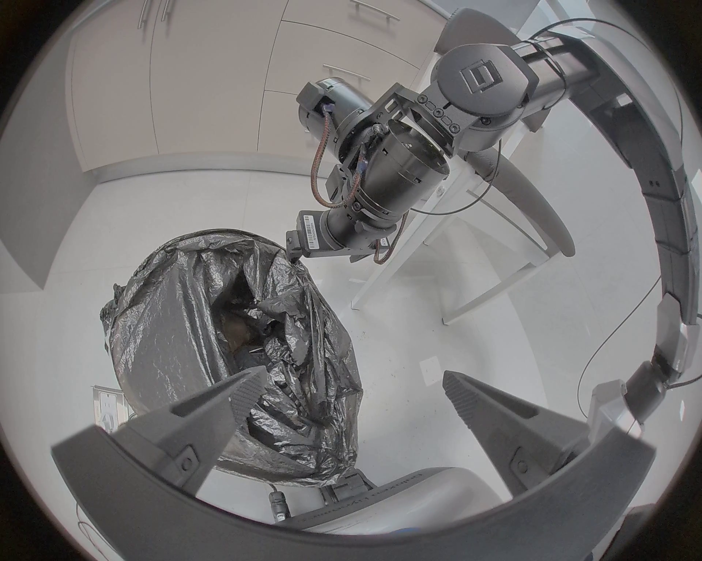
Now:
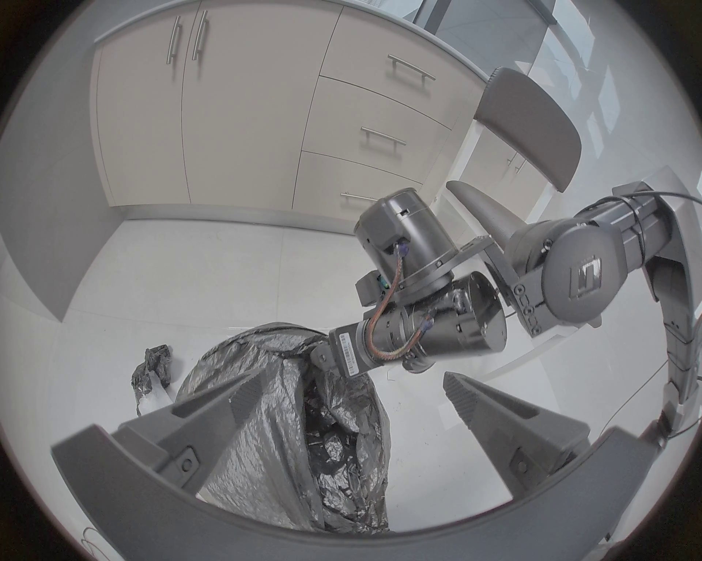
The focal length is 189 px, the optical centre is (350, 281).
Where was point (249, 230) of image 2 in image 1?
[216, 175]
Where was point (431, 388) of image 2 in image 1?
[398, 320]
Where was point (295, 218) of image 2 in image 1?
[262, 160]
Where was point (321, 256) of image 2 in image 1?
[288, 196]
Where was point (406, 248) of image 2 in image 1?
moved
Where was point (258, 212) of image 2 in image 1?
[224, 157]
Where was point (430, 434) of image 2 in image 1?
[396, 365]
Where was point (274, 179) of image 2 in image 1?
[238, 121]
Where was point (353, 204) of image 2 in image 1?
[319, 142]
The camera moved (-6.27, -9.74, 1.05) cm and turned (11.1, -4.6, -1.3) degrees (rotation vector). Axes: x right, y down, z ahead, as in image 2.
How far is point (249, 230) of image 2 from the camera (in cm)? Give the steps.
Same point in image 1: (216, 175)
Lens distortion: too large to triangulate
Depth by eye ≈ 68.2 cm
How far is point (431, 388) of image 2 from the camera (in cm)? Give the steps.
Same point in image 1: (398, 320)
Lens distortion: too large to triangulate
Depth by eye ≈ 49.6 cm
